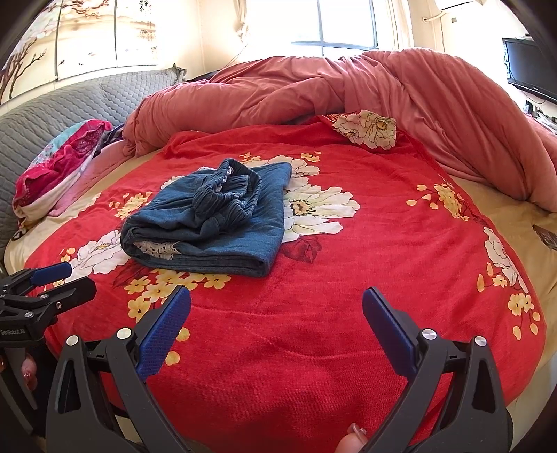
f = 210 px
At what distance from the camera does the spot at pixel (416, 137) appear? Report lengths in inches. roughly 16.3 inches
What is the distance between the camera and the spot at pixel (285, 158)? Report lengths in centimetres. roughly 44.4 centimetres
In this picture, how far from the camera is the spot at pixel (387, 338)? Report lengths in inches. roughly 3.0 inches
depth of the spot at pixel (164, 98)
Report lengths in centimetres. roughly 64.3 centimetres
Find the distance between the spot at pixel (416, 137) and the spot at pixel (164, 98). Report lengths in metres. roughly 0.875 metres
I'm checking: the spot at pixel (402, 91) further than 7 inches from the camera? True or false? true
